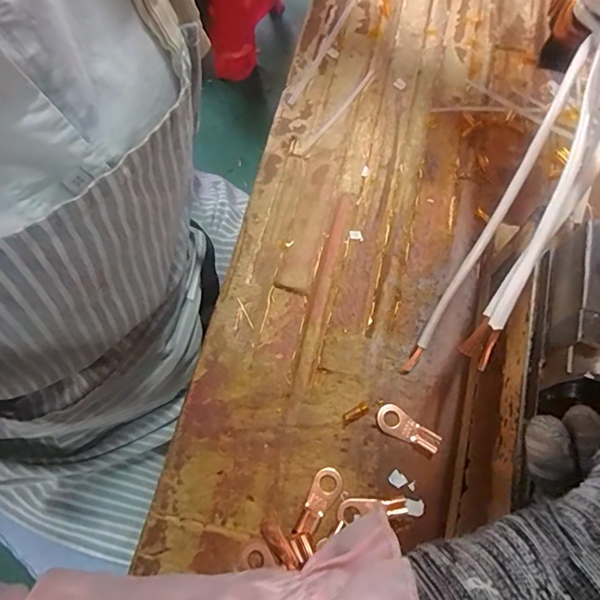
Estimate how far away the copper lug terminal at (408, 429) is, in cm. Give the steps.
Endpoints: (377, 412), (439, 447)
Real span ≈ 4.5 cm
Span in pixels = √((439 − 377)² + (447 − 412)²) = 71 px
Focal length ≈ 470 px
Depth = focal length × real span ÷ span in pixels = 470 × 4.5 ÷ 71 = 29.8 cm
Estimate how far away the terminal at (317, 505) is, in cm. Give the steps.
Endpoints: (334, 468), (308, 534)
Real span ≈ 4.2 cm
Span in pixels = √((334 − 308)² + (534 − 468)²) = 71 px
Depth = focal length × real span ÷ span in pixels = 470 × 4.2 ÷ 71 = 27.8 cm
